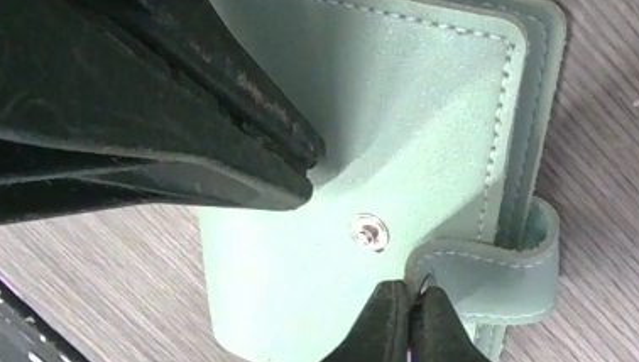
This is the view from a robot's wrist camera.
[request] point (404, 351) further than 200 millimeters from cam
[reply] no
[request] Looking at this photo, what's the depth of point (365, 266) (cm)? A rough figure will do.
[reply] around 16 centimeters
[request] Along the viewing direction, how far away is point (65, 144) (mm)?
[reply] around 87 millimeters
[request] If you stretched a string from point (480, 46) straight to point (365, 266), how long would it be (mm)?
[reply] around 57 millimeters
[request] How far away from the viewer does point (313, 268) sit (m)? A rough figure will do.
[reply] around 0.17 meters
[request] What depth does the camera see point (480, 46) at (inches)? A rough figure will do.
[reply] around 5 inches
